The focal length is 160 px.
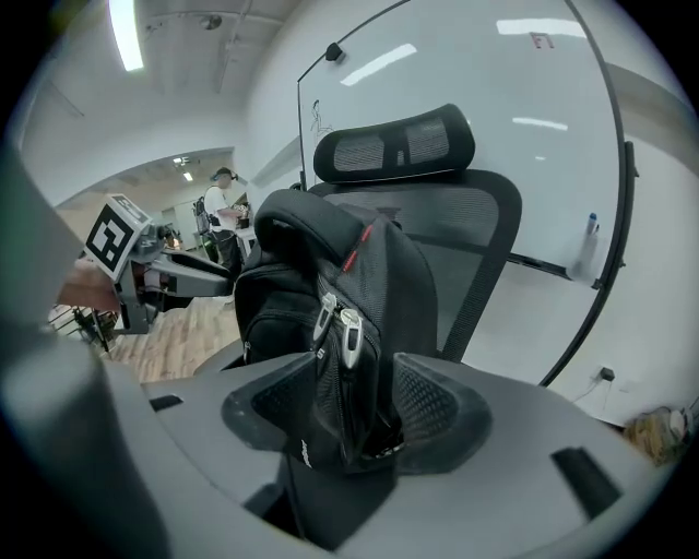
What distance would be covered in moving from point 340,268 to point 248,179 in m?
3.08

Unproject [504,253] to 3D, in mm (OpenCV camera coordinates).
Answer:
(275, -37, 238)

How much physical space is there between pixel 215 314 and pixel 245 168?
229.1 cm

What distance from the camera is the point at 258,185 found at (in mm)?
2206

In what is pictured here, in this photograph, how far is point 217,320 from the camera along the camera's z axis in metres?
1.48

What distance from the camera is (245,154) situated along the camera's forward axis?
201.8 centimetres

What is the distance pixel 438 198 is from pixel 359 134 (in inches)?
10.39

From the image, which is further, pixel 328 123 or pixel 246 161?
pixel 246 161

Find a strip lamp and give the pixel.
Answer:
(122, 31)

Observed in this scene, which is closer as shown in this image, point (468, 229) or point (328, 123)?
point (468, 229)

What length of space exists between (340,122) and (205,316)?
2253 mm

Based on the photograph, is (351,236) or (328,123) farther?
(328,123)

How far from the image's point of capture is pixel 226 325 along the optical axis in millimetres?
1413

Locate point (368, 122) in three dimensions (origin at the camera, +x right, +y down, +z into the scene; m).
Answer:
(0.051, -0.521, 0.446)

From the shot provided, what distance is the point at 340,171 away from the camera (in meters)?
0.38

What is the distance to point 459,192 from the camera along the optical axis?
268 millimetres

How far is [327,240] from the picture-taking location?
0.13 metres

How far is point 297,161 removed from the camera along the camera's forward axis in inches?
52.33
